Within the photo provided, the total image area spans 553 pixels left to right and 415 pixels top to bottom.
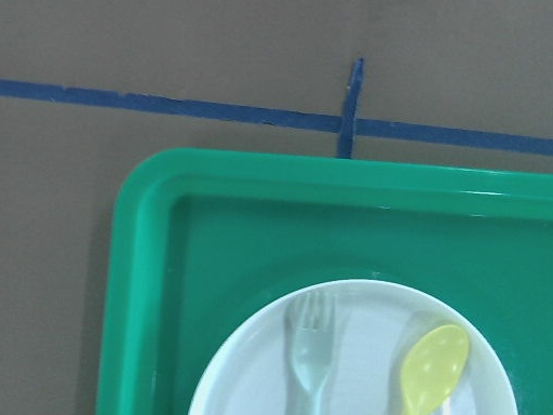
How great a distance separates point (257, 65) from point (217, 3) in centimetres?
4.2

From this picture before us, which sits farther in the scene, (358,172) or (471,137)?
(471,137)

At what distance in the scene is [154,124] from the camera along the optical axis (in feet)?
0.953

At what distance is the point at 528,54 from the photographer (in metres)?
0.303

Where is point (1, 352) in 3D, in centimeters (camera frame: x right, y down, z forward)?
(-16.3, 8.6, 29.1)

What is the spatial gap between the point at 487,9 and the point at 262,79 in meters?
0.139

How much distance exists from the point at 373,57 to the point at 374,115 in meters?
0.033

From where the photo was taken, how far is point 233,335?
0.915ft

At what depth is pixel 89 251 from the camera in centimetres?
29.2

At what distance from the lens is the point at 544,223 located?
306 mm

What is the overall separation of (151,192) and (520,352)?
238 mm

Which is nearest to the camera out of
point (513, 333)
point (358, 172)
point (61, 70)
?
point (358, 172)

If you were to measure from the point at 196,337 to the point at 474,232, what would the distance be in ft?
0.577

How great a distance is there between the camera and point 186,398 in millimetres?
289

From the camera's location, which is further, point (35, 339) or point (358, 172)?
point (35, 339)

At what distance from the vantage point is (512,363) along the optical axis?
1.014 feet

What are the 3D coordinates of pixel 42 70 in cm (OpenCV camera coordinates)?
(-13.6, -8.0, 28.6)

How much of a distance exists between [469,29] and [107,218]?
240 millimetres

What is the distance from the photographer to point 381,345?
292 millimetres

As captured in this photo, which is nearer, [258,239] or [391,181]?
[391,181]

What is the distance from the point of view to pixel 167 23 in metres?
0.289

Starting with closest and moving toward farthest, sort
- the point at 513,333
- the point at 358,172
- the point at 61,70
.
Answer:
the point at 358,172
the point at 61,70
the point at 513,333

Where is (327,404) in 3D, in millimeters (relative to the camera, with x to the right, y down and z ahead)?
(29, 113, 289)
